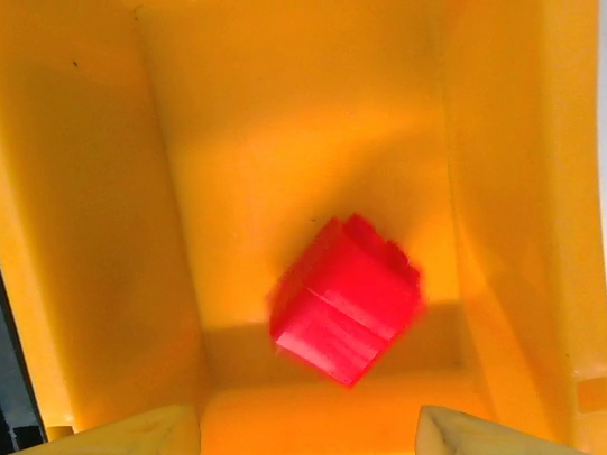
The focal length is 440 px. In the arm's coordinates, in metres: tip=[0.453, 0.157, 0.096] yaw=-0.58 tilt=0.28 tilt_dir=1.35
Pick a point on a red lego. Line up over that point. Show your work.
Red lego: pixel (347, 297)
Going straight down, the gripper lands at: (320, 358)
Error right in the image ≈ 0.007 m
Error up in the image ≈ 0.018 m
Image right, in the arm's axes = (cos(yaw), sin(yaw)) = (cos(-0.58), sin(-0.58)) = (0.836, -0.548)
Image up, in the arm's axes = (-sin(yaw), cos(yaw)) = (0.548, 0.836)
Move = error right × image right + error up × image up = 0.007 × (0.836, -0.548) + 0.018 × (0.548, 0.836) = (0.016, 0.011) m
New position = tip + move = (0.453, 0.157) + (0.016, 0.011) = (0.469, 0.168) m
Length of the move = √(0.016² + 0.011²) = 0.019 m
Lined up before moving (within 0.02 m)? 0.019 < 0.02, so yes
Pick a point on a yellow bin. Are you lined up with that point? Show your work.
Yellow bin: pixel (163, 148)
Going straight down, the gripper lands at: (320, 358)
Error right in the image ≈ -0.058 m
Error up in the image ≈ 0.061 m
Image right, in the arm's axes = (cos(yaw), sin(yaw)) = (cos(-0.58), sin(-0.58)) = (0.836, -0.548)
Image up, in the arm's axes = (-sin(yaw), cos(yaw)) = (0.548, 0.836)
Move = error right × image right + error up × image up = -0.058 × (0.836, -0.548) + 0.061 × (0.548, 0.836) = (-0.015, 0.083) m
New position = tip + move = (0.453, 0.157) + (-0.015, 0.083) = (0.438, 0.240) m
Length of the move = √((-0.015)² + 0.083²) = 0.084 m
Lined up (within 0.02 m)? 0.084 ≥ 0.02, so no
